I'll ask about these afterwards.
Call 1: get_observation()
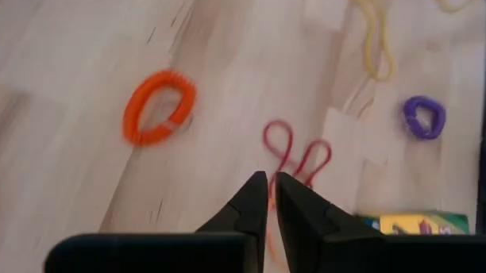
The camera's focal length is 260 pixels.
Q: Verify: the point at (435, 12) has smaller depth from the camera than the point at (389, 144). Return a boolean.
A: False
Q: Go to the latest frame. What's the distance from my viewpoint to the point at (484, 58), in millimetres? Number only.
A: 308
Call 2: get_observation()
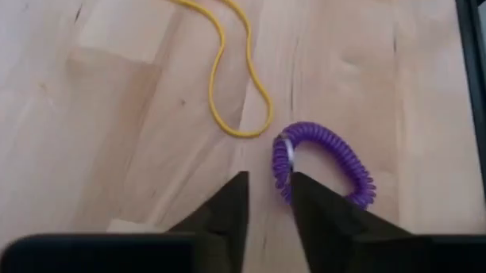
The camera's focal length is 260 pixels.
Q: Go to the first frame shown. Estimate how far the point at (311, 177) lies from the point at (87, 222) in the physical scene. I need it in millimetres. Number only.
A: 165
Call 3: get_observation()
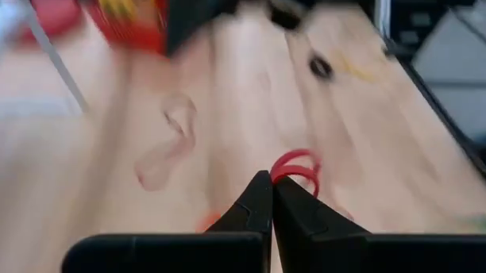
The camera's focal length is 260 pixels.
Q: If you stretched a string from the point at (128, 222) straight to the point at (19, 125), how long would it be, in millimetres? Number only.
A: 216
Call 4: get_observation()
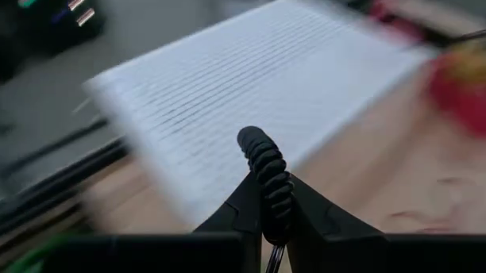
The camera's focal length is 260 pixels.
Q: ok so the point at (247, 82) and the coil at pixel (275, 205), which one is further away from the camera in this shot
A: point at (247, 82)
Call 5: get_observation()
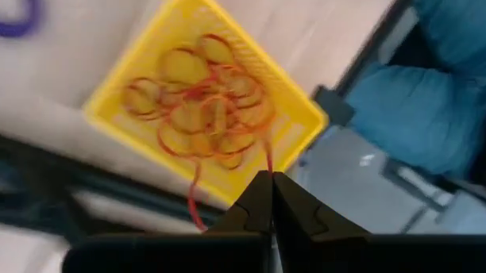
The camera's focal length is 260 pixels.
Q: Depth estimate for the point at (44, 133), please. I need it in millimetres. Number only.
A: 218
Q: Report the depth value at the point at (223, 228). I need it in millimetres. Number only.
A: 61
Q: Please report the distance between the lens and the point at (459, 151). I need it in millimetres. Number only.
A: 475
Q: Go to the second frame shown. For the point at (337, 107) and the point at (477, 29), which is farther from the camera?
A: point at (477, 29)
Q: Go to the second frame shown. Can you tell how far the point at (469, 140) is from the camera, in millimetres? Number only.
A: 158
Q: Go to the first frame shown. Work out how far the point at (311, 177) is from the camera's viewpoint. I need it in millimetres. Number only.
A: 213
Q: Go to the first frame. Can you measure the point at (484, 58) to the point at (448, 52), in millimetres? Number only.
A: 61
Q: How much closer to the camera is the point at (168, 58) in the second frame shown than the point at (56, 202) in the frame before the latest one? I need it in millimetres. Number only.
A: 194
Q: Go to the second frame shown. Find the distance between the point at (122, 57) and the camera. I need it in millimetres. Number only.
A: 138
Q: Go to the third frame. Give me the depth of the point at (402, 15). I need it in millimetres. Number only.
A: 589
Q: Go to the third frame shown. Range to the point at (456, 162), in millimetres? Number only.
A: 321
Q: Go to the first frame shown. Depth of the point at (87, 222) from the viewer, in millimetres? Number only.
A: 164
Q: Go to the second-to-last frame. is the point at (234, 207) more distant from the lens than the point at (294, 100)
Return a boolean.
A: False
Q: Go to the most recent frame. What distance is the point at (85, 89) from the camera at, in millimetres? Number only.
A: 214
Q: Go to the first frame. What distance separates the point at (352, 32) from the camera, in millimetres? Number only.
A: 256
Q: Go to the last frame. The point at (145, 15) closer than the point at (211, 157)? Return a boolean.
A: True
